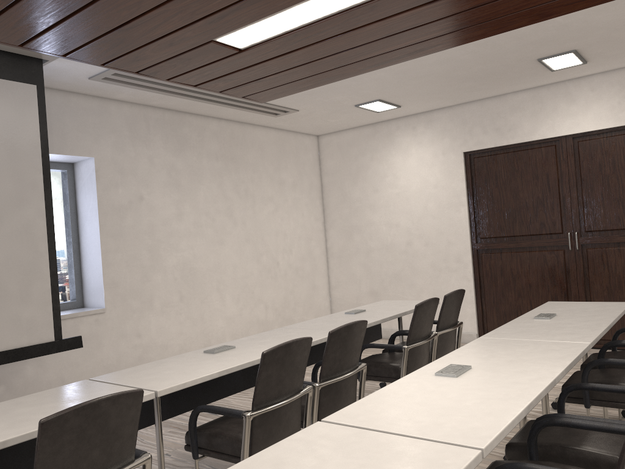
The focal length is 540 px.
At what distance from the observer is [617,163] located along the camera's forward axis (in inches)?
223

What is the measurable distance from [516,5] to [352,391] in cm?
223

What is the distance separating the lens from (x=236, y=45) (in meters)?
2.89

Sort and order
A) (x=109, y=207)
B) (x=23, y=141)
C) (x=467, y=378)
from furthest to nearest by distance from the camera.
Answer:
(x=109, y=207), (x=23, y=141), (x=467, y=378)

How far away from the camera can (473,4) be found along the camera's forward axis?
2570 mm

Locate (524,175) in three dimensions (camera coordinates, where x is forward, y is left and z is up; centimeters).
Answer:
(623, -244, 68)

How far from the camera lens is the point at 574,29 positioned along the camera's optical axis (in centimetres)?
433

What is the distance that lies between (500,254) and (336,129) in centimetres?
280

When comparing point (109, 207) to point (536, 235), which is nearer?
point (109, 207)

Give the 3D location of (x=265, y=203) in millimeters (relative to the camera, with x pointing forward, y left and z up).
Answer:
(6951, 600, 399)

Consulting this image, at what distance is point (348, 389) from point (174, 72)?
2.12m

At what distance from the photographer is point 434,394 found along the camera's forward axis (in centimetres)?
207

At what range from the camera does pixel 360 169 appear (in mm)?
7521

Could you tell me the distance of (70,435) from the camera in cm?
175

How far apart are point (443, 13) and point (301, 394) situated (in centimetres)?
201

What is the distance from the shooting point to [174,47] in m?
2.83

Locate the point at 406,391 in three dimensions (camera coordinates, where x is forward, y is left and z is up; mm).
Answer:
(2143, -373, -619)

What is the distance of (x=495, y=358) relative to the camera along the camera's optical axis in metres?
2.56

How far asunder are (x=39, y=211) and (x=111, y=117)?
158cm

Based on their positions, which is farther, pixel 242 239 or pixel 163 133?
pixel 242 239

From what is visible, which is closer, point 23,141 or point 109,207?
point 23,141

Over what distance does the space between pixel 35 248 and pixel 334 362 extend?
246cm

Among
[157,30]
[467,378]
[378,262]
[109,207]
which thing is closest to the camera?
[467,378]
